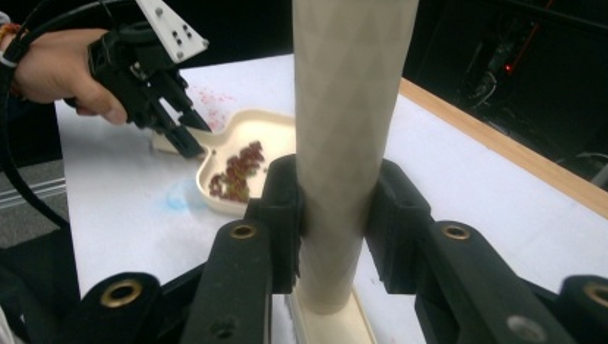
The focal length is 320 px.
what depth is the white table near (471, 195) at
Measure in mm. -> It's roughly 368 mm from the lens.
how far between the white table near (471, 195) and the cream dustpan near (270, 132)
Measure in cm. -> That's roughly 25.4 cm.
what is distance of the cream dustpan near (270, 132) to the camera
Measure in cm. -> That's 41.3 cm.
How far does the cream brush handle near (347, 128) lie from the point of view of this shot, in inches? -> It's roughly 2.8 in from the lens.
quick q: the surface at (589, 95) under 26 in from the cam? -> no
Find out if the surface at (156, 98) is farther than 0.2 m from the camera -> yes
